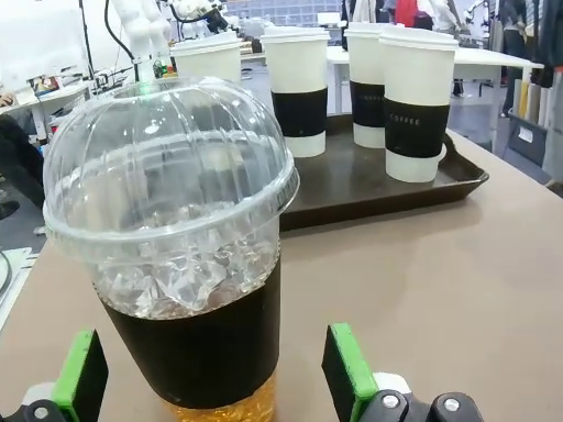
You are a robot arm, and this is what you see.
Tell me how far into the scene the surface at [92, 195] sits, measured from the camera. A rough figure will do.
0.11 meters.
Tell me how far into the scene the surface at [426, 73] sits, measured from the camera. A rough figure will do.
0.37 meters.
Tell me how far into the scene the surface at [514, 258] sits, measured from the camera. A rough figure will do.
0.31 meters.
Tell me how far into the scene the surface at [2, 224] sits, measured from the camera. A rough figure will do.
2.31 meters.
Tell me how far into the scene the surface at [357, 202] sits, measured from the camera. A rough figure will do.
0.37 meters.
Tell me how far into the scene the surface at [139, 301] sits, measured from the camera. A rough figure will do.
0.12 meters.
